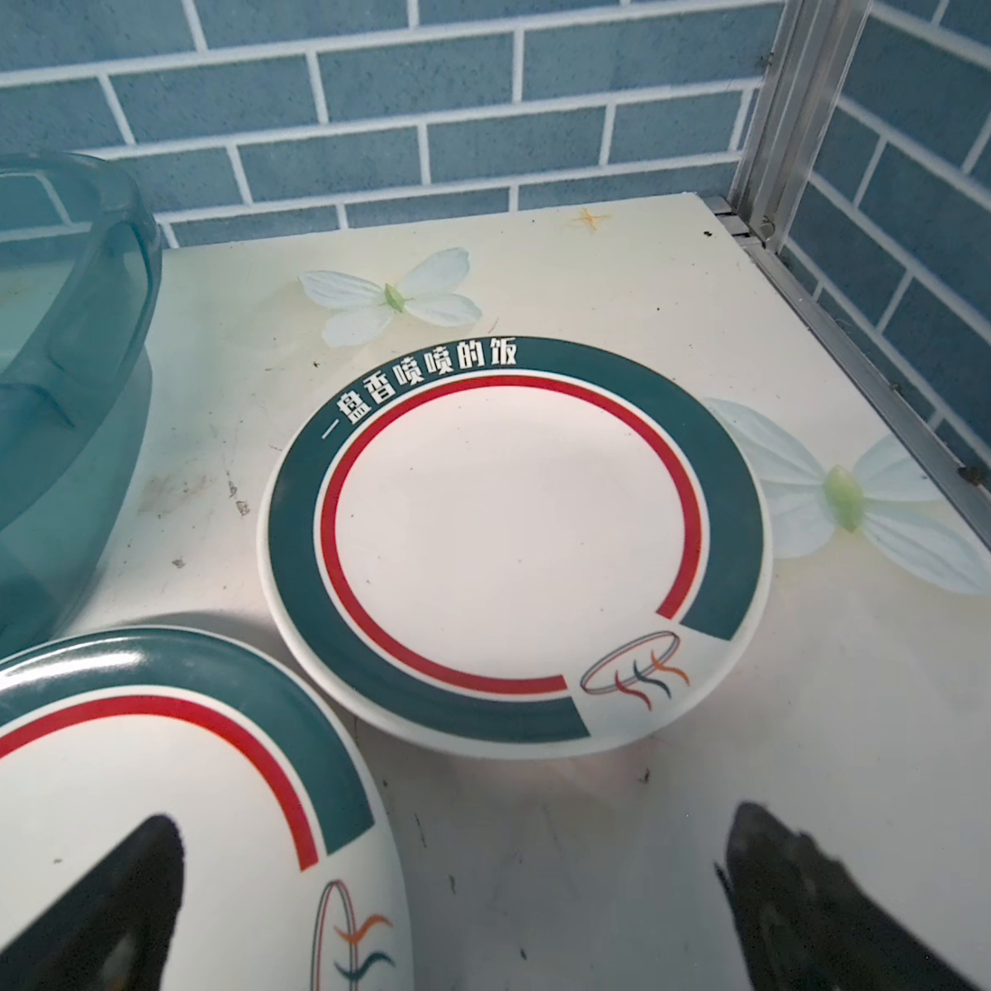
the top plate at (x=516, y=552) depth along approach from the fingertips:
12 cm
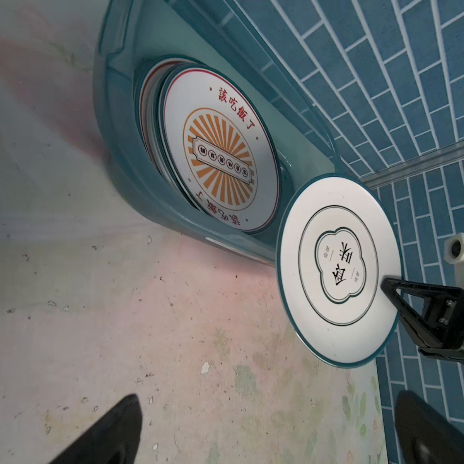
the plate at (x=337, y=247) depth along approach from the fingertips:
18 cm
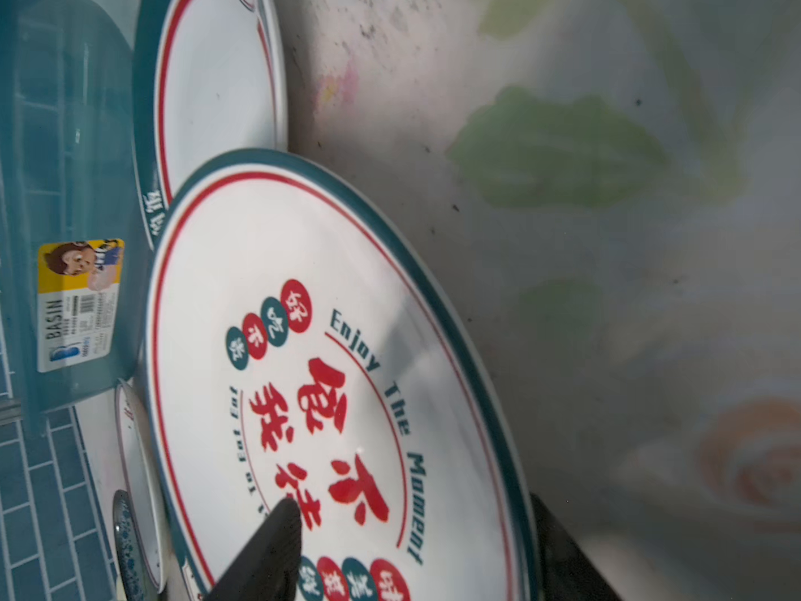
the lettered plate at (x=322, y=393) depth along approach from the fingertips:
5 cm
